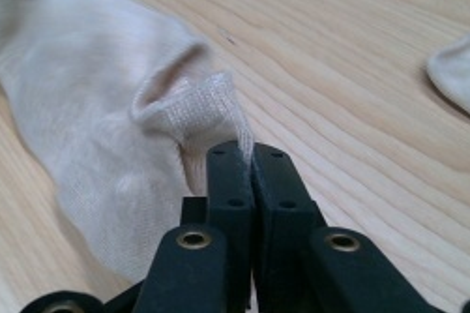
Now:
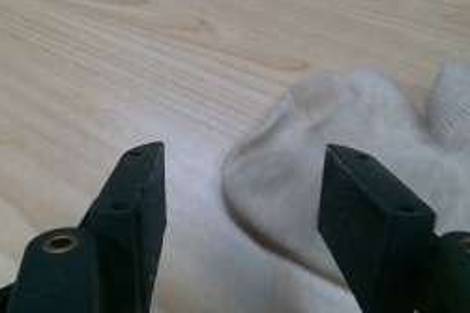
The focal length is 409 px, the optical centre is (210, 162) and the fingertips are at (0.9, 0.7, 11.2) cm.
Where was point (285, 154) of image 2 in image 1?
out of view
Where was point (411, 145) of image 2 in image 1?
out of view
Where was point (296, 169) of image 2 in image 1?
out of view
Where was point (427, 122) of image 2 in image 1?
out of view
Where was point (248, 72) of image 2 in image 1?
[437, 20]
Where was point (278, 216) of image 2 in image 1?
[467, 91]
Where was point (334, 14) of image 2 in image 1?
out of view
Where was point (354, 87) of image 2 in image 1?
out of view
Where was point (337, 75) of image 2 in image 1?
out of view
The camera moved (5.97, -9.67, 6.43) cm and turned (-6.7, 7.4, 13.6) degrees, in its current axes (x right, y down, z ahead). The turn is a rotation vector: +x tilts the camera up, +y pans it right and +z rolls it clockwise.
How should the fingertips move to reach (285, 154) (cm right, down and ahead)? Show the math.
In image 1: out of view, so can't triangulate
Depth by eye ≈ 14.6 cm
Right of the camera = (x − centre x) × depth ÷ focal length = (285 − 210) × 14.6 ÷ 409 = 2.7 cm
Down from the camera = (y − centre y) × depth ÷ focal length = (154 − 162) × 14.6 ÷ 409 = -0.3 cm
Offset = (right, down, depth) − fingertips = (2.7, -0.3, 14.6) − (0.9, 0.7, 11.2) = (1.8, -1.0, 3.4) cm
Between the fingers? no
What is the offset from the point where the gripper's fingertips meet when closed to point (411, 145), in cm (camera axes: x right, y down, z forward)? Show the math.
In image 1: out of view, so can't triangulate
Depth by eye ≈ 13.8 cm
Right of the camera = (x − centre x) × depth ÷ focal length = (411 − 210) × 13.8 ÷ 409 = 6.8 cm
Down from the camera = (y − centre y) × depth ÷ focal length = (145 − 162) × 13.8 ÷ 409 = -0.6 cm
Offset = (right, down, depth) − fingertips = (6.8, -0.6, 13.8) − (0.9, 0.7, 11.2) = (5.9, -1.3, 2.6) cm
Between the fingers? no
